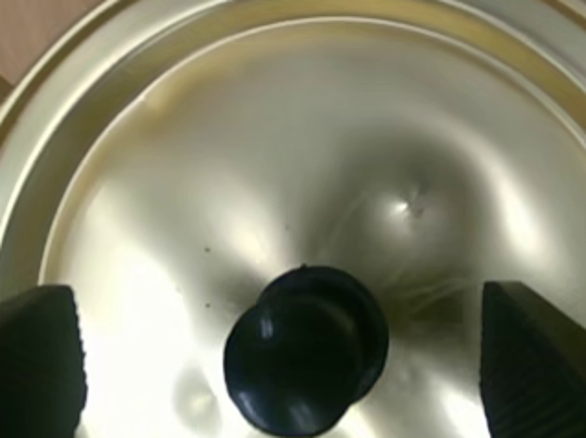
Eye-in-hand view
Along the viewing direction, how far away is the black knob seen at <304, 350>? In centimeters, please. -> 11.8 centimeters
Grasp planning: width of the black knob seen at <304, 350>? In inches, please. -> 0.9 inches
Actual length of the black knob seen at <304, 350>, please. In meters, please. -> 0.033 meters
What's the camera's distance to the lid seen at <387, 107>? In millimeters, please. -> 155 millimeters
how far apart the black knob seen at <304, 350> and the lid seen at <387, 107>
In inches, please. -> 2.3 inches
